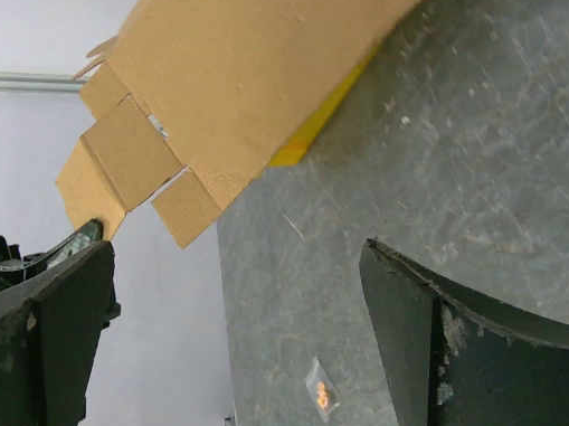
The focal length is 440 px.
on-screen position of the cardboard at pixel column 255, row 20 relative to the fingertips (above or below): above
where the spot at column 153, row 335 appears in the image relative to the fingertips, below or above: below
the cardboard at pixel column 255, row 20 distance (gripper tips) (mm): 199
